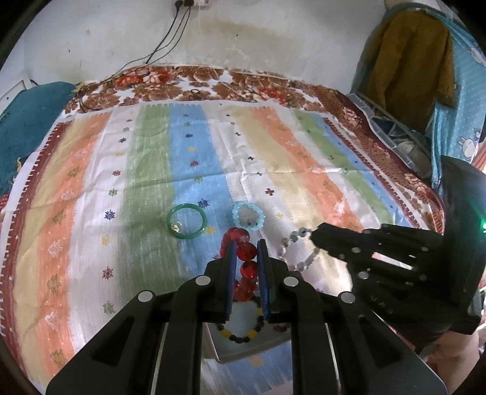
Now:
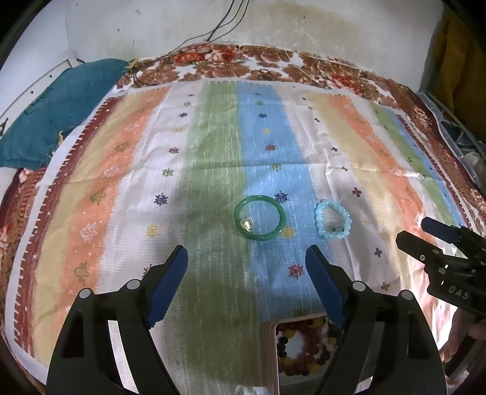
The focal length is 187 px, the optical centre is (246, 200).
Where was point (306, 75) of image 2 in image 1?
[234, 92]
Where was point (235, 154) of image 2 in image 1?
[165, 172]
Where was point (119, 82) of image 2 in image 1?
[67, 107]
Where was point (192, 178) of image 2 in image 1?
[132, 195]
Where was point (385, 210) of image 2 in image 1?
[301, 203]
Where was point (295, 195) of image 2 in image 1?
[214, 201]
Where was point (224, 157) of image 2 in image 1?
[156, 175]
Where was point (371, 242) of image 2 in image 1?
[285, 231]
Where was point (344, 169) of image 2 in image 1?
[259, 174]
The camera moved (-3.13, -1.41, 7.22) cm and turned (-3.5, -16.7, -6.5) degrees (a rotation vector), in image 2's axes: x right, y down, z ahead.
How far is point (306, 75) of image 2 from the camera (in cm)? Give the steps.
In image 1: (234, 92)
Lens distortion: too large to triangulate
Depth ≈ 58.7 cm
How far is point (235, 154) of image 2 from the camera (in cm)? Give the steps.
In image 1: (165, 172)
Lens distortion: too large to triangulate
Depth ≈ 32.9 cm
